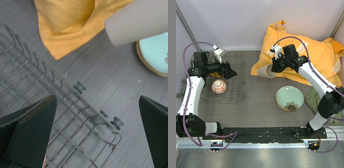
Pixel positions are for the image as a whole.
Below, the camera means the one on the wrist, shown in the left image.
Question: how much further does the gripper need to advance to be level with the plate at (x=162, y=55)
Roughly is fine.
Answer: The fingertips would draw level with the plate at (x=162, y=55) after a forward move of 32 centimeters.

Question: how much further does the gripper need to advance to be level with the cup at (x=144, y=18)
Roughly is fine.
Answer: The fingertips would draw level with the cup at (x=144, y=18) after a forward move of 16 centimeters.

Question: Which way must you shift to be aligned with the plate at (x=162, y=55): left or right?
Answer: In this image, the plate at (x=162, y=55) sits on the gripper's right.

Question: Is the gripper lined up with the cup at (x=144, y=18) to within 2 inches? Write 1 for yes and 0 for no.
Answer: 0

